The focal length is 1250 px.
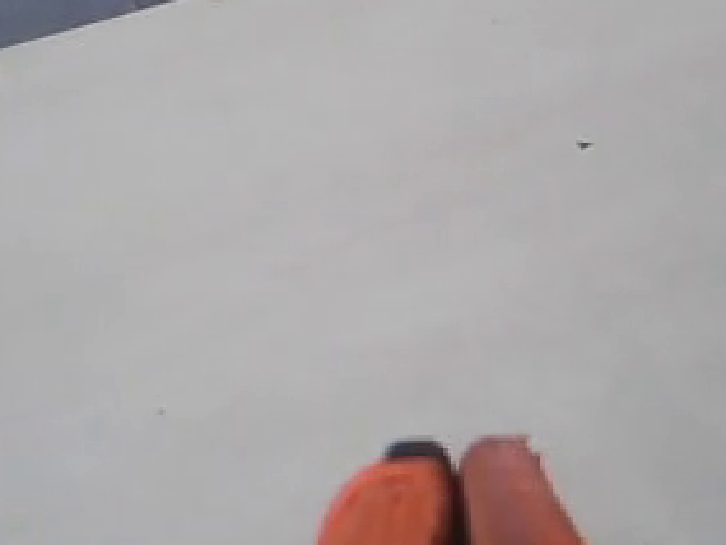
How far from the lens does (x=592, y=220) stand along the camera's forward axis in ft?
1.76

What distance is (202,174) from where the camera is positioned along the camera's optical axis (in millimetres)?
586

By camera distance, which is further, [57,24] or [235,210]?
[57,24]

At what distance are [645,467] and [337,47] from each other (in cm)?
28.0

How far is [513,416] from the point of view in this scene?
0.48 meters

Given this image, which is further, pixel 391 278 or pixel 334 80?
pixel 334 80

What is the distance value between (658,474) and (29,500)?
0.23 m

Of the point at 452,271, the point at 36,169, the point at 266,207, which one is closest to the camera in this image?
the point at 452,271

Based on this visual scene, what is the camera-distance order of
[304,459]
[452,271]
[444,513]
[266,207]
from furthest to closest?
[266,207] → [452,271] → [304,459] → [444,513]

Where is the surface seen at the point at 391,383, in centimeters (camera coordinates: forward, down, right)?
(49.7, 4.3, 1.1)

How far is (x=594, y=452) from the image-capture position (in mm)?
466

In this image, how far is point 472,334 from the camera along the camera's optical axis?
1.662 ft

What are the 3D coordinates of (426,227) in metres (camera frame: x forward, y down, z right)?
(0.546, -0.019, 0.028)

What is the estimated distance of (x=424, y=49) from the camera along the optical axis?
623 mm

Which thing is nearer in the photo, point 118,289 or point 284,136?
point 118,289

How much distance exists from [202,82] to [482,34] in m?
0.14

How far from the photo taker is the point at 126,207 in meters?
0.58

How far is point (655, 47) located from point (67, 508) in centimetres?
34.2

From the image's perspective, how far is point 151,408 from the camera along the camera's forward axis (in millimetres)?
506

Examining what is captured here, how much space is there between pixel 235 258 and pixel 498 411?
140 mm

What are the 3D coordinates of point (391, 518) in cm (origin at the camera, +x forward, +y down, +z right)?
(10.0, 1.9, 0.2)

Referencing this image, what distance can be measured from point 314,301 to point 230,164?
9.5 centimetres

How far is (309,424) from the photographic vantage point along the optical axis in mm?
490
